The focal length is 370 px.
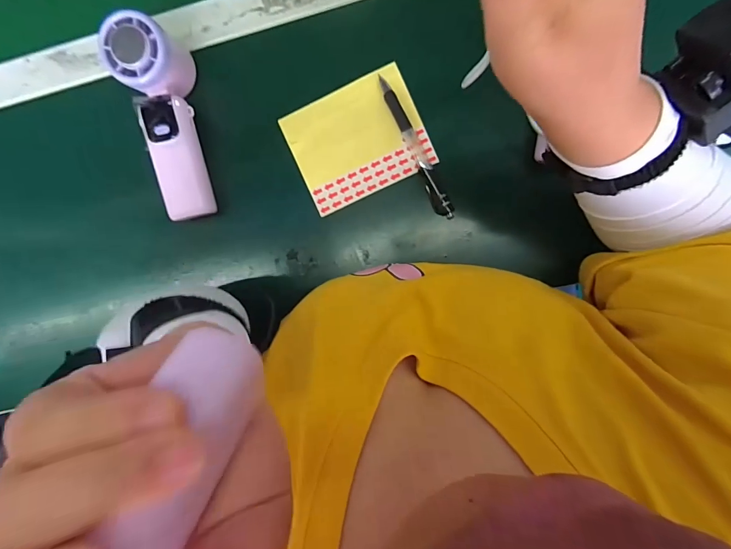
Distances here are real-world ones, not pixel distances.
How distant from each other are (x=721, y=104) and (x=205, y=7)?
40.3 cm

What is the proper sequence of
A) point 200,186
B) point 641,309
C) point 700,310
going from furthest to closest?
point 200,186 > point 641,309 > point 700,310

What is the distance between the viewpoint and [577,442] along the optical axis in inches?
6.78

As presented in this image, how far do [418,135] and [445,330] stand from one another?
0.624 ft

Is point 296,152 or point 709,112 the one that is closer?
point 709,112

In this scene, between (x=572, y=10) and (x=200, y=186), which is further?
(x=200, y=186)

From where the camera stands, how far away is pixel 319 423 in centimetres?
20.5

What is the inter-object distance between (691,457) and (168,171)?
402 millimetres

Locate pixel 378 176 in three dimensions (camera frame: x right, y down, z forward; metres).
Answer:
(0.012, -0.092, 0.345)

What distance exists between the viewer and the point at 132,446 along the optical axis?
0.085 meters

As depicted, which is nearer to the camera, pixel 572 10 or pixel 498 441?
pixel 572 10

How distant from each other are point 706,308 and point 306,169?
307mm

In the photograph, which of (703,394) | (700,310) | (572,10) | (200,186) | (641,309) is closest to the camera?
(572,10)

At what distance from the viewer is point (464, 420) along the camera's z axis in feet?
0.665

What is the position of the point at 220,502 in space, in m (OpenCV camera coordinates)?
(-0.047, 0.074, 0.120)

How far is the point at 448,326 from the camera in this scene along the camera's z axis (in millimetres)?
245

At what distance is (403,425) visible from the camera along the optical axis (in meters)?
0.209

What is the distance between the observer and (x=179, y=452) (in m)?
0.090

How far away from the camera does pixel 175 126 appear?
0.327m

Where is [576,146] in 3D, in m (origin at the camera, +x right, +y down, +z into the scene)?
(0.101, -0.061, 0.174)

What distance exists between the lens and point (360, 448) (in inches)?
7.73

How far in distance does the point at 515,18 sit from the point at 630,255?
207mm

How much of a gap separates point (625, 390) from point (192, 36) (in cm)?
44.0
